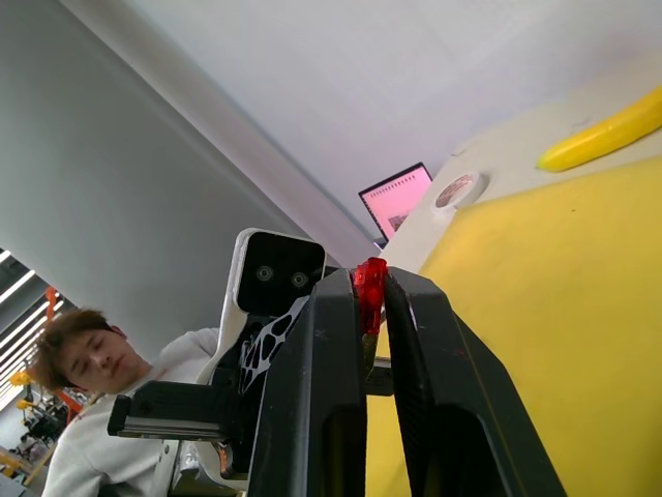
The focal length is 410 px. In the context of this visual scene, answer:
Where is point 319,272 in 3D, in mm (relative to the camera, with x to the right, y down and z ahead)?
(-6, 14, 213)

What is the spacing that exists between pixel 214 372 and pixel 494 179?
1.959ft

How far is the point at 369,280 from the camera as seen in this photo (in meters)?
0.094

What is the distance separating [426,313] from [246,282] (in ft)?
0.455

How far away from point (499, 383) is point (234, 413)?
12.0 centimetres

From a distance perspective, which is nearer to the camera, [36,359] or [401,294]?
[401,294]

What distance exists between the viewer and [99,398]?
0.981m

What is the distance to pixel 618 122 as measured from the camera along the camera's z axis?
18.12 inches

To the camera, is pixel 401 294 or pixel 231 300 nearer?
pixel 401 294

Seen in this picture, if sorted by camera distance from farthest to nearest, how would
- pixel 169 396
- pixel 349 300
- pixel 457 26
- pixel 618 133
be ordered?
pixel 457 26 → pixel 618 133 → pixel 169 396 → pixel 349 300

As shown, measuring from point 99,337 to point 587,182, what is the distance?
1.024 metres

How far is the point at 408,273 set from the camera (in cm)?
9.1

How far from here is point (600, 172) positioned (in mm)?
428

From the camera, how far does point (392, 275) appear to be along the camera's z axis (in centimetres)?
9.1

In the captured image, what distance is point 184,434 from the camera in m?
0.147

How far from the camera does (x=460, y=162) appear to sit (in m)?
0.811

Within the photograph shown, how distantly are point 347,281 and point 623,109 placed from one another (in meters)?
0.525

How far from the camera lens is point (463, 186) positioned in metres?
0.714

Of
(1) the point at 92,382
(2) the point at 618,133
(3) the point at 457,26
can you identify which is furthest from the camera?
(1) the point at 92,382

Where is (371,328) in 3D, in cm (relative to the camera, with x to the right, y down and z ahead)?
(0.9, 1.9, 9.3)

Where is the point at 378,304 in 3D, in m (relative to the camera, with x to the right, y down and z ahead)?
(0.010, 0.013, 0.093)

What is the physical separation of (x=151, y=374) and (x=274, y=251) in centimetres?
100.5
